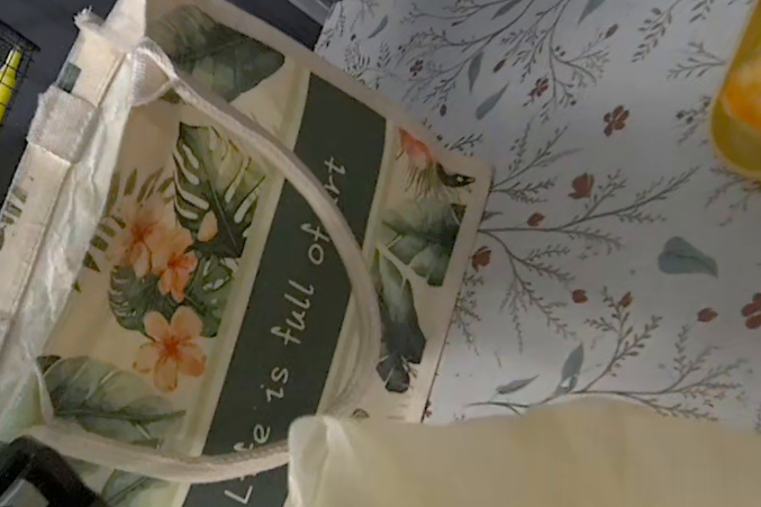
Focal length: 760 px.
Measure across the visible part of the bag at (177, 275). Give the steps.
Actual size: about 29.4 cm
Endpoints: (6, 206), (430, 378)
Apparent size = sqrt((430 - 6)^2 + (378 - 206)^2) = 458 px
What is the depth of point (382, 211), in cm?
45.3
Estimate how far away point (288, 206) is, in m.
0.419
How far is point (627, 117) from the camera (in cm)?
42.8
